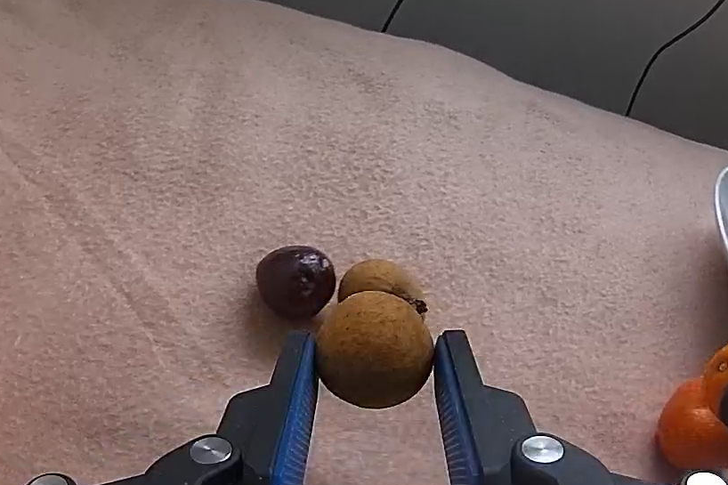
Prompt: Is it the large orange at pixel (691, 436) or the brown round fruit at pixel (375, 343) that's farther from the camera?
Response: The large orange is more distant.

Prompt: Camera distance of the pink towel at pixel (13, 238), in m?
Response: The pink towel at pixel (13, 238) sits about 0.150 m away.

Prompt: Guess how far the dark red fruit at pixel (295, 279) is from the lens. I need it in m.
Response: Around 0.159 m.

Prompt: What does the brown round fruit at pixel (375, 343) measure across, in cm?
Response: Best guess: 2.5 cm.

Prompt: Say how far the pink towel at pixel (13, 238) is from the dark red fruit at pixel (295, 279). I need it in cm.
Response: ~9.5 cm

